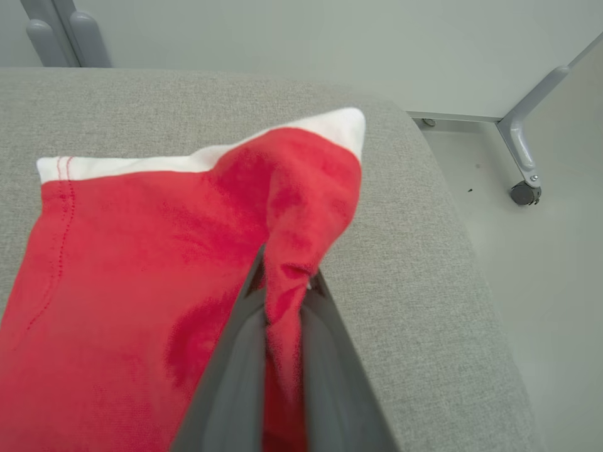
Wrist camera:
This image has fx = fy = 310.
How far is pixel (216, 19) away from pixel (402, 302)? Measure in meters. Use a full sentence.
Measured point to point, pixel (216, 19) and pixel (402, 302) are 0.493 meters apart.

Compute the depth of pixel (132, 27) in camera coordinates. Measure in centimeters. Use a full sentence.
Along the camera's viewing axis, pixel (132, 27) is 44.9 centimeters out.

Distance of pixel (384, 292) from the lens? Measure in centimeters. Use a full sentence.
The range from the camera to pixel (384, 292) is 20.6 centimeters.

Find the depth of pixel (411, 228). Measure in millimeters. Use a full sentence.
The camera sees pixel (411, 228) at a depth of 241 millimeters.

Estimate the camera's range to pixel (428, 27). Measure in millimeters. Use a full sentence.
Looking through the camera, pixel (428, 27) is about 537 millimeters away.

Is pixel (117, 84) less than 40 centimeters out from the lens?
yes

